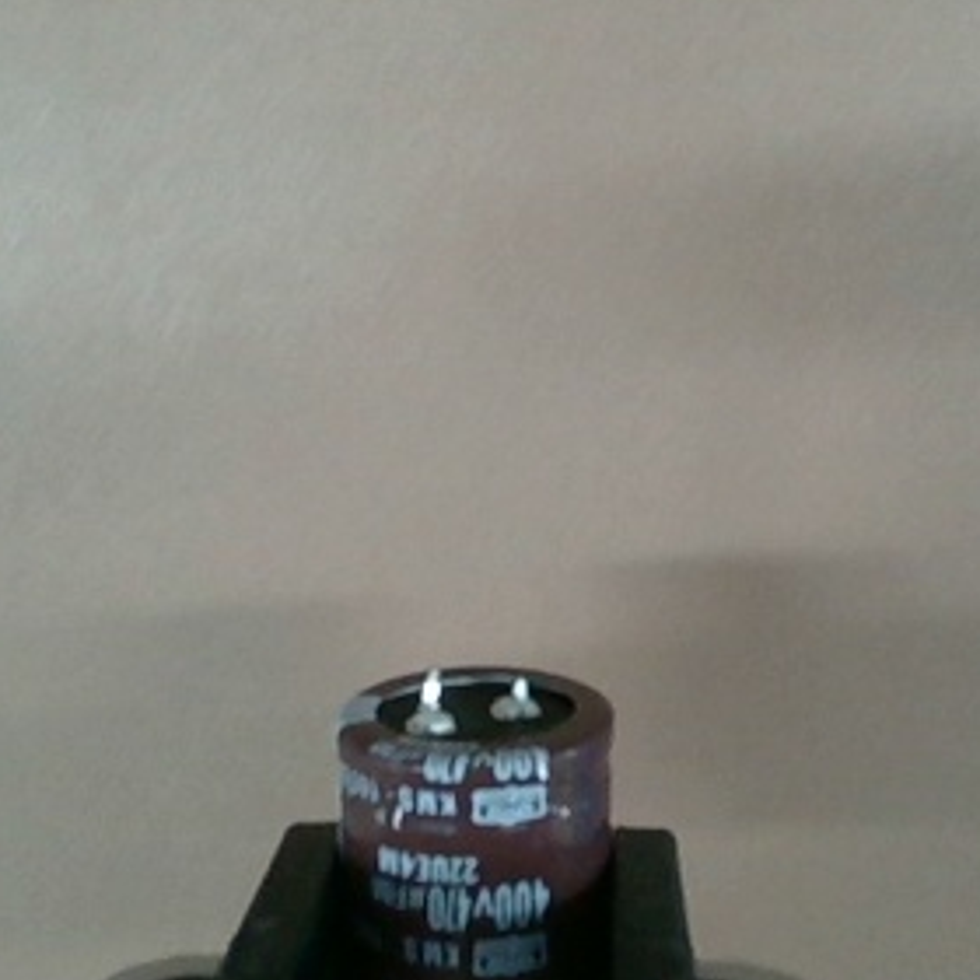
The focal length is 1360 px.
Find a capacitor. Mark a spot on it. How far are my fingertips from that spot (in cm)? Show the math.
Where the fingertips would meet: at (475, 951), depth ~ 16.4 cm
Capacitor: at (477, 894), depth ~ 13.2 cm
Forward = object depth - fingertip depth = 13.2 - 16.4 = -3.2 cm
Right of the fingertips ~ 0.2 cm
Down from the fingertips ~ -1.8 cm
Straight-line distance = sqrt(forward**2 + right**2 + down**2) = sqrt((-3.2)**2 + 0.2**2 + (-1.8)**2) = 3.7 cm
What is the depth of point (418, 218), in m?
0.220
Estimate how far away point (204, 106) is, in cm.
21.9
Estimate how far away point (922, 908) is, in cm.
23.4
